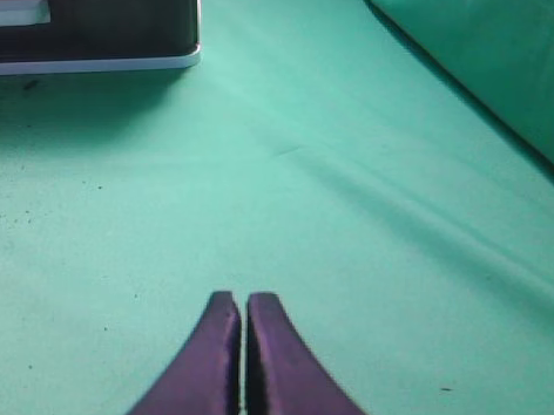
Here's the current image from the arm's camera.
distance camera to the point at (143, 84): 47.1 centimeters
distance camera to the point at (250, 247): 33.5 centimeters
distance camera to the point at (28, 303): 30.1 centimeters
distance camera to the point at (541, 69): 40.2 centimeters
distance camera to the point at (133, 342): 28.5 centimeters
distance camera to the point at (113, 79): 47.6 centimeters
